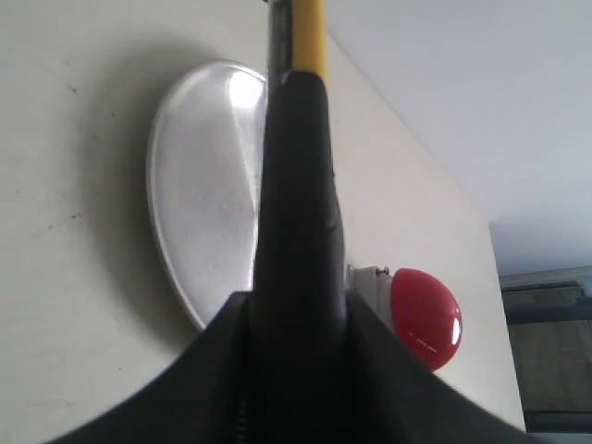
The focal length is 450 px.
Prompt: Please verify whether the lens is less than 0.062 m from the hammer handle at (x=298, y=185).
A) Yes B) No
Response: B)

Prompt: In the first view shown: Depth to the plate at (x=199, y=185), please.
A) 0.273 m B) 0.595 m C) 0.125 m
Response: A)

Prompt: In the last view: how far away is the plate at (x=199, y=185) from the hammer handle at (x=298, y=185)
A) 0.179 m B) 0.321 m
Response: A)

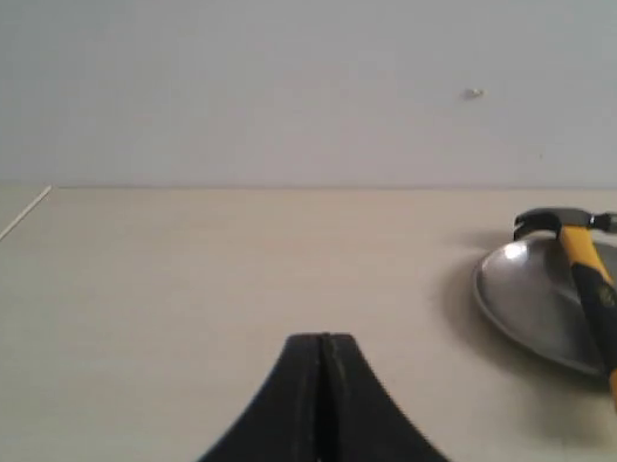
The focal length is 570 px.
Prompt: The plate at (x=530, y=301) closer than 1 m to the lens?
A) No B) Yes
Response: B)

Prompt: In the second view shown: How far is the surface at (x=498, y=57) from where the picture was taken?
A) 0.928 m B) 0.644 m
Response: B)

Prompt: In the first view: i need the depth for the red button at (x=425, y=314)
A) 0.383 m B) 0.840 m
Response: A)

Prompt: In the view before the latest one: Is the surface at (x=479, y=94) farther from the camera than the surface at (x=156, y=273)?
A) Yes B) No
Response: A)

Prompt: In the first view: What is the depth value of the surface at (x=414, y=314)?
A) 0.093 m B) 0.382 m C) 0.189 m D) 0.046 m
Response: B)

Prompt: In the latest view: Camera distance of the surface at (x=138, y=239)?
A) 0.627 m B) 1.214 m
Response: A)

